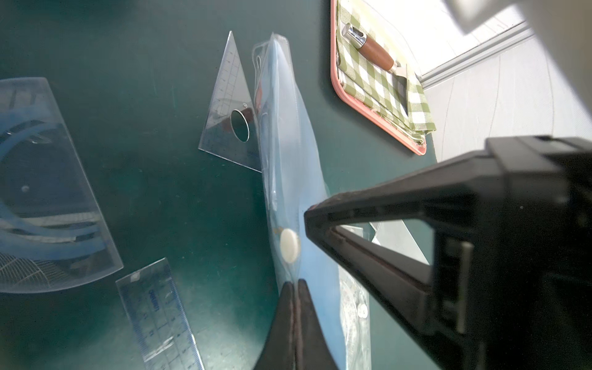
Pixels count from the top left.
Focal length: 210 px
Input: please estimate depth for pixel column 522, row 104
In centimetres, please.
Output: 46.2 cm.
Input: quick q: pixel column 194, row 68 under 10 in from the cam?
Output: Yes
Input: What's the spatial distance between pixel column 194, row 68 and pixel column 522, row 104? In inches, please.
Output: Somewhere around 26.3 in.
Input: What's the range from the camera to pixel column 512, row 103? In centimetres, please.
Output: It's 47.5 cm away.
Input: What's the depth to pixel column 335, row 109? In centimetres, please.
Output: 28.3 cm or so.
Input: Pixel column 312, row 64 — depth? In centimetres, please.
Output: Somewhere near 26.9 cm.
